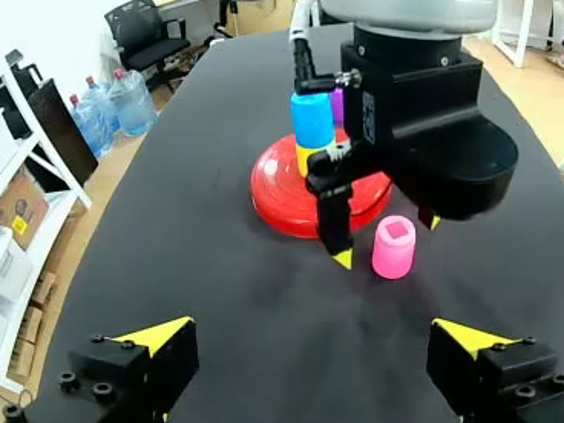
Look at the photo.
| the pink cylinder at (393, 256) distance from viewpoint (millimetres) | 281 |
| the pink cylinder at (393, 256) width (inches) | 1.4 |
